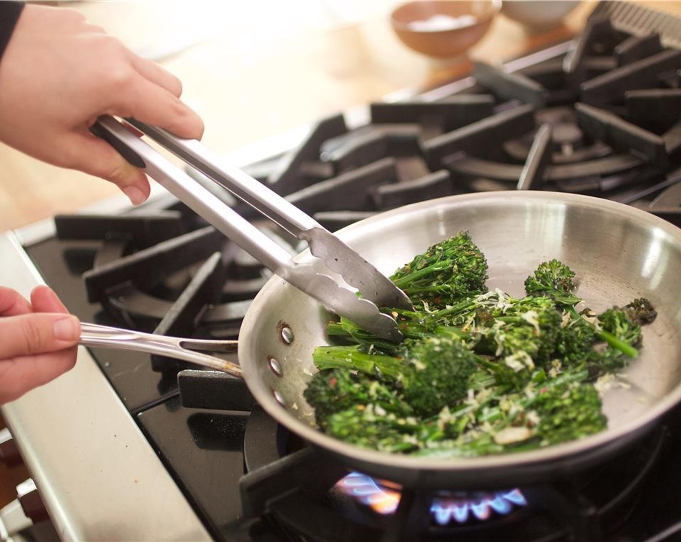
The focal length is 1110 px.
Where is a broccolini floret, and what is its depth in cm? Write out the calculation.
Pixel: (412, 371)
Edges: (312, 356), (469, 377)
Apparent size = sqrt((469 - 312)**2 + (377 - 356)**2) = 158 px
True size ~ 8.7 cm
Distance from the camera = focal length * true size / apparent size = 1110 * 8.7 / 158 = 61.1 cm
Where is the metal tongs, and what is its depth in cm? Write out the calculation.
Pixel: (253, 236)
Edges: (106, 116), (400, 334)
Apparent size = sqrt((400 - 106)**2 + (334 - 116)**2) = 366 px
True size ~ 21.1 cm
Distance from the camera = focal length * true size / apparent size = 1110 * 21.1 / 366 = 64.0 cm
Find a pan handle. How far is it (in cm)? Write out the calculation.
Pixel: (161, 346)
Edges: (81, 331), (240, 368)
Apparent size = sqrt((240 - 81)**2 + (368 - 331)**2) = 163 px
True size ~ 9.2 cm
Distance from the camera = focal length * true size / apparent size = 1110 * 9.2 / 163 = 62.7 cm
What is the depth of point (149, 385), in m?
0.718
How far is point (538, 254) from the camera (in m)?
0.724
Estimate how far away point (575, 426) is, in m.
0.563
